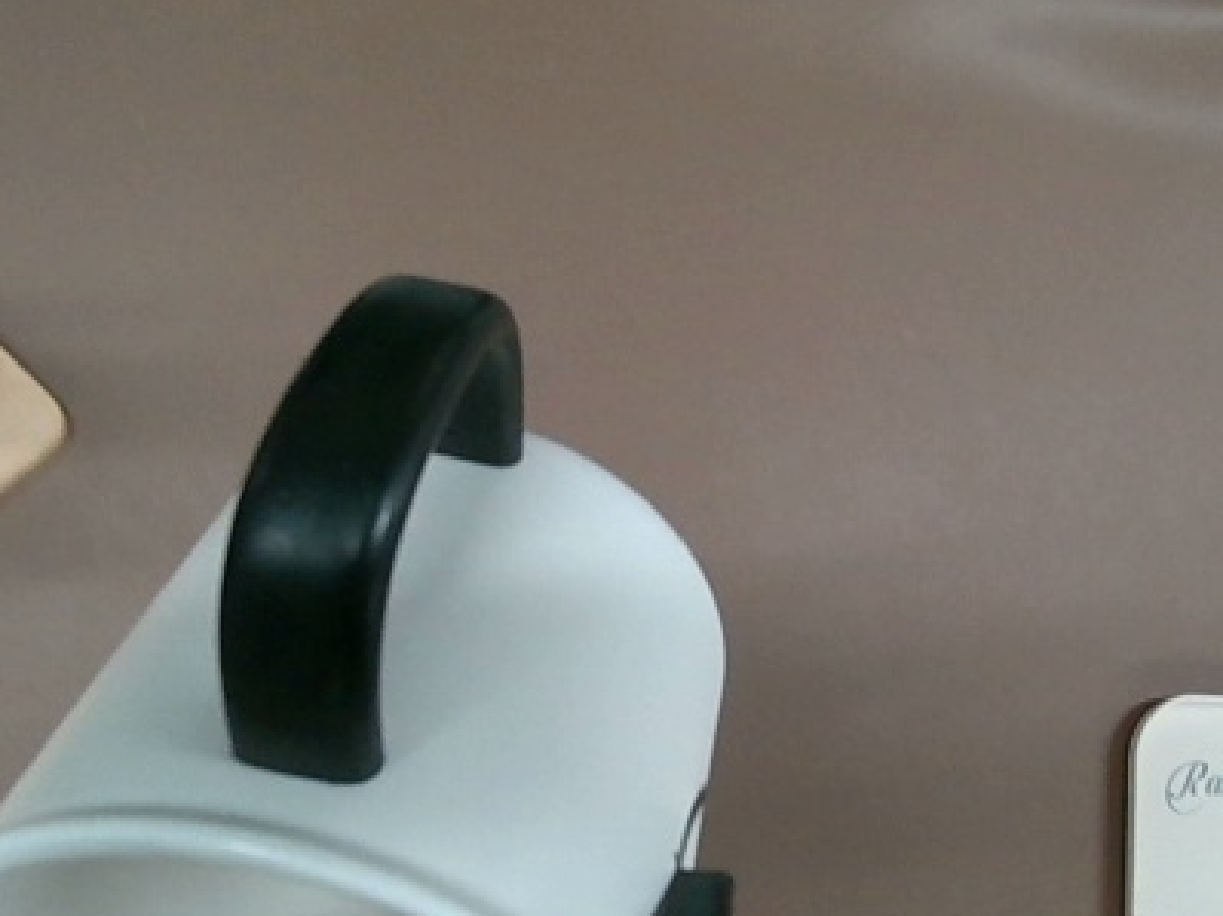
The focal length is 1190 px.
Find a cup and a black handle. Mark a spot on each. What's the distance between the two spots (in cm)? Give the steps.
Cup: at (344, 825), depth ≈ 11.6 cm
Black handle: at (357, 522), depth ≈ 10.8 cm
Gap across the image ≈ 3.0 cm
Depth gap = 11.6 − 10.8 = 0.8 cm
Total distance = √(gap across the image² + depth gap²) = √(3.0² + 0.8²) = 3.1 cm
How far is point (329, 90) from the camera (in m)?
0.514
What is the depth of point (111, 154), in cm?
48.4
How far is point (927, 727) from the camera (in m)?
0.581
